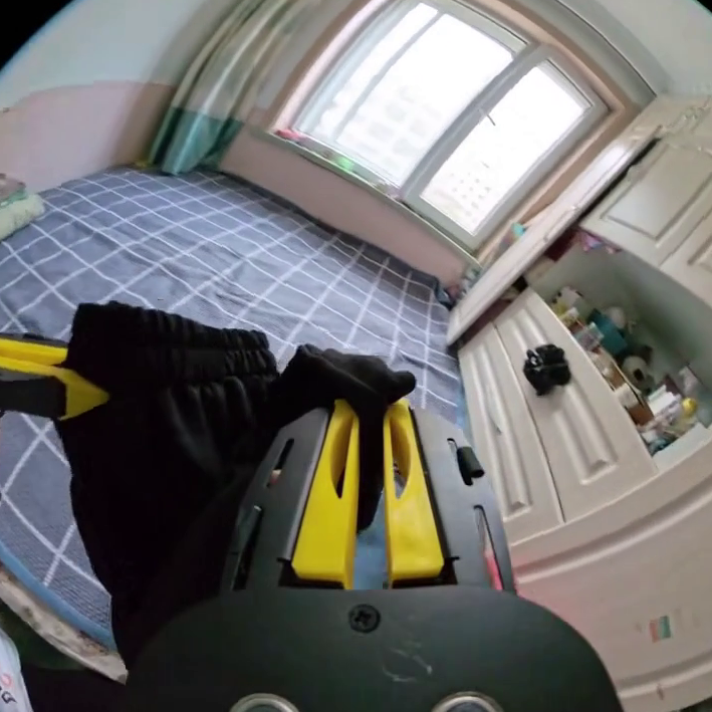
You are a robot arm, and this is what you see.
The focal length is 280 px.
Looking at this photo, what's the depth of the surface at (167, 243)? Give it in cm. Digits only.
88.5
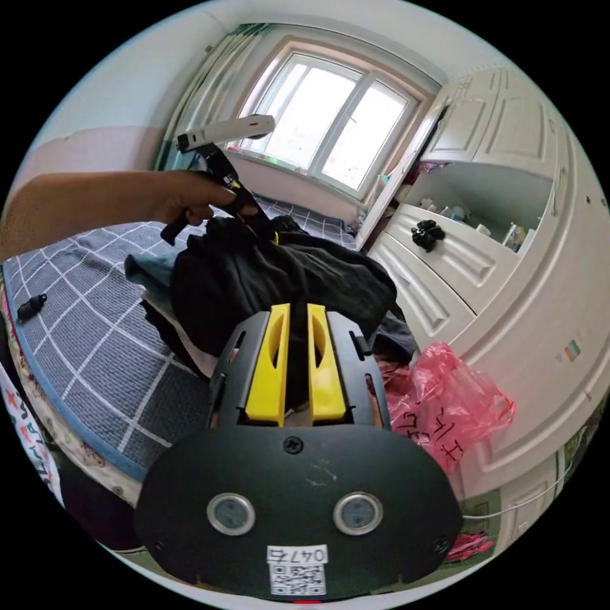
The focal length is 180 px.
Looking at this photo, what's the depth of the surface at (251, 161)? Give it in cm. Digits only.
130.7
